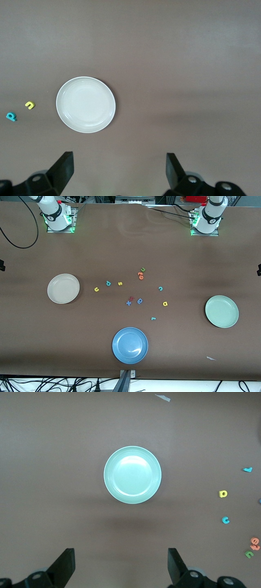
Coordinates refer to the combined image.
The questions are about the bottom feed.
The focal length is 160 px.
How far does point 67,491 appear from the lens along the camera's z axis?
0.583 metres

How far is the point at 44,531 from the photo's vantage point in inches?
23.97

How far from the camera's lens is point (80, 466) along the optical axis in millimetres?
568

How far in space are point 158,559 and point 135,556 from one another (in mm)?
88

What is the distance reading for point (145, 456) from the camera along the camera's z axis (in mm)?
547

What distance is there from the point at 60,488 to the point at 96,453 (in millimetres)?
186

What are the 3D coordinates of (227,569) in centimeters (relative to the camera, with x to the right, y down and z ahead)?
(37.2, 30.4, 61.3)

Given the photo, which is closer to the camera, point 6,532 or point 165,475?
point 165,475

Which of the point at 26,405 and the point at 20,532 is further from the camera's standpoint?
the point at 20,532

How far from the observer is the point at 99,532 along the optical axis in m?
0.604

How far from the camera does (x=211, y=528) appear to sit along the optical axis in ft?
1.935

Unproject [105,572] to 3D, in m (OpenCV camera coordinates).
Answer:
(-0.104, 0.323, 0.628)

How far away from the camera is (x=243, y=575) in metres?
0.615

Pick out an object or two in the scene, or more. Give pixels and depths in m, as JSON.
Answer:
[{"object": "green plate", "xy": [133, 475], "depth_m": 0.562}]

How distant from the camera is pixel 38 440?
558 millimetres

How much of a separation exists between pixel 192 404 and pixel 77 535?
2.049 ft

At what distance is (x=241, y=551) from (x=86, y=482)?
2.112ft
